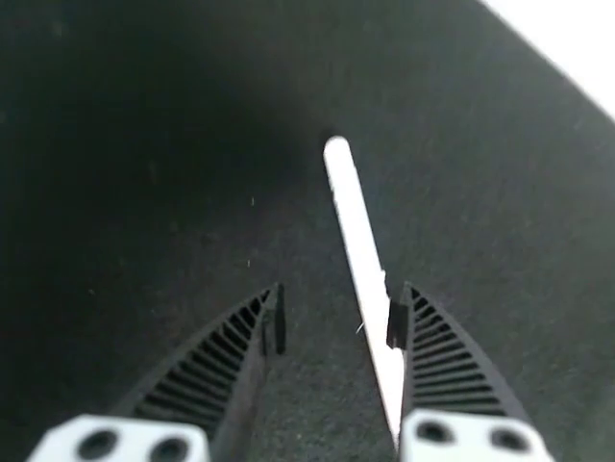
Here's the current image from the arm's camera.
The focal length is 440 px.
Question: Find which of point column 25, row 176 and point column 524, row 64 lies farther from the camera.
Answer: The more distant is point column 524, row 64.

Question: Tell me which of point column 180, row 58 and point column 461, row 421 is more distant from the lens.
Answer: The more distant is point column 180, row 58.

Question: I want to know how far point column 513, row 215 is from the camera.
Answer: 9.9 inches.

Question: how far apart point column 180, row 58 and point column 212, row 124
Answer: About 1.5 inches.

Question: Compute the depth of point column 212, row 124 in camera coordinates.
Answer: About 8.9 inches.

